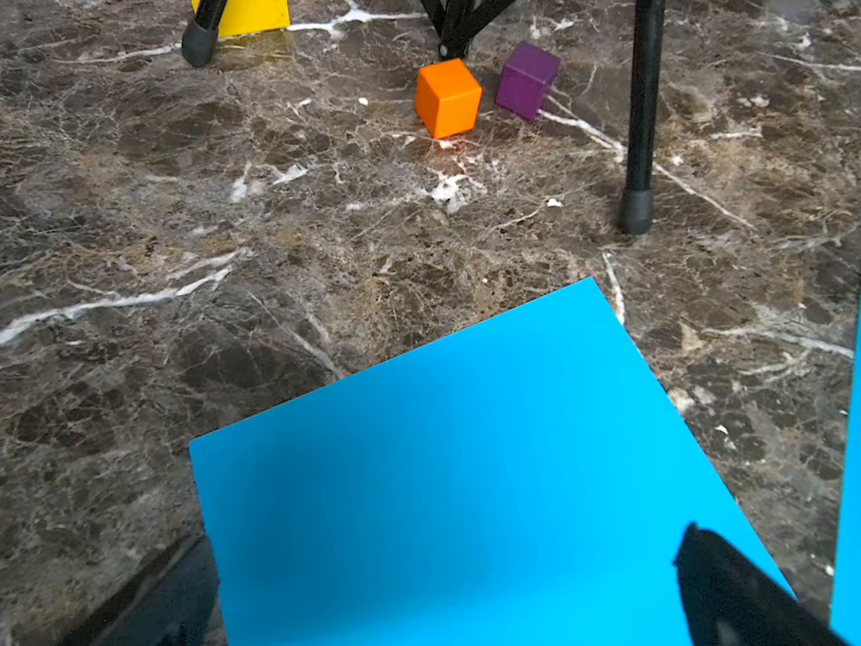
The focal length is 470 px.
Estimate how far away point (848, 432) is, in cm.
23.6
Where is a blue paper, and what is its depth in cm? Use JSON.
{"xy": [448, 514], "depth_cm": 19.5}
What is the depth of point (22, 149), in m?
0.256
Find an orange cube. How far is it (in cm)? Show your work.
Pixel: (448, 89)
Endpoints: (415, 108), (481, 88)
Apparent span = √((481 − 415)² + (108 − 88)²) = 69 px
Actual span ≈ 4.3 cm
Distance from the camera = focal length × actual span / apparent span = 470 × 4.3 / 69 = 29.3 cm
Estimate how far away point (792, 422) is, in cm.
23.5
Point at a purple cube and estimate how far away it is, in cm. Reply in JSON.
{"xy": [532, 68], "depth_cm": 29.7}
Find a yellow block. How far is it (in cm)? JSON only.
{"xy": [255, 9], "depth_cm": 31.6}
